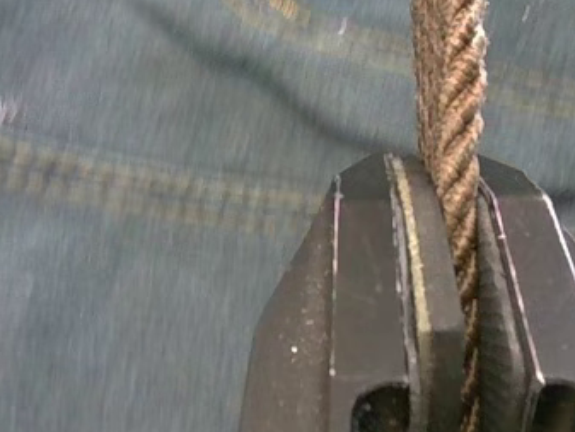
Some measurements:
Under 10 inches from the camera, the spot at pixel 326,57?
Yep
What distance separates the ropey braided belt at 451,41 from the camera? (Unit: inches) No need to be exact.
About 3 inches
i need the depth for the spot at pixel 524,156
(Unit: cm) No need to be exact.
About 14 centimetres
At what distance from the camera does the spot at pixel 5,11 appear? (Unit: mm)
About 172 millimetres
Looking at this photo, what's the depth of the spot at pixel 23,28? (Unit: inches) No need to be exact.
About 7 inches
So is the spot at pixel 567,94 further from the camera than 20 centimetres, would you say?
Nope
